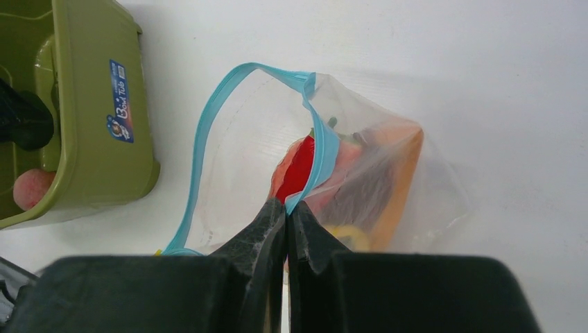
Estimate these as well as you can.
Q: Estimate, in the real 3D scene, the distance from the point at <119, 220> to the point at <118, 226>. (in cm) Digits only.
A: 1.1
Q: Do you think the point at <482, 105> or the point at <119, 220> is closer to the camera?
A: point at <482, 105>
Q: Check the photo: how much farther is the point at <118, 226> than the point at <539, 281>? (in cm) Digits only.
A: 17.8
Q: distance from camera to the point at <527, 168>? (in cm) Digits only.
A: 32.9
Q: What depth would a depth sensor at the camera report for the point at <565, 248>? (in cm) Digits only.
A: 31.1
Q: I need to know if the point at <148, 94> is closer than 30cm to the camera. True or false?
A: False
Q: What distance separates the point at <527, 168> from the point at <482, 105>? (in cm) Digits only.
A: 8.5
